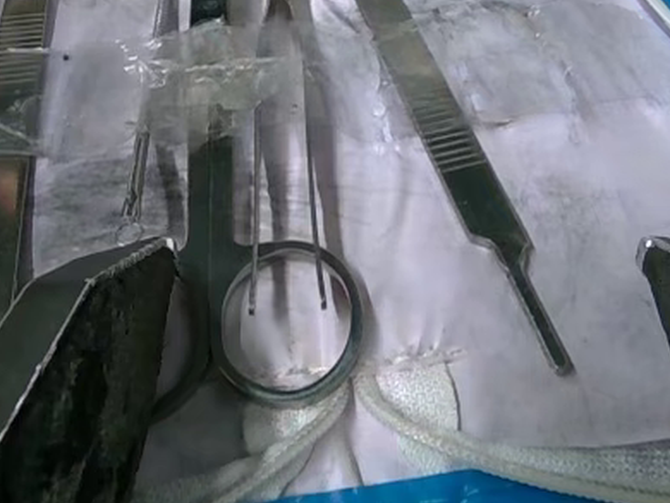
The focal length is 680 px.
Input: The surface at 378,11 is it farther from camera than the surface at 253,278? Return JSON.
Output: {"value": true}
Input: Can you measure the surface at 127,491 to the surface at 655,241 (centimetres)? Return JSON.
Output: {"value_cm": 7.6}
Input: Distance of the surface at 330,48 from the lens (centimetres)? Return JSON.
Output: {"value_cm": 13.1}
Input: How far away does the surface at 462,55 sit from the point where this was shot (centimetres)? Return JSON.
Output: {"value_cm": 13.2}
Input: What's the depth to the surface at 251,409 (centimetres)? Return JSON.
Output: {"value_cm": 8.8}
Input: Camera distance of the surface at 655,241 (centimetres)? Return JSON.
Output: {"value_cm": 9.4}
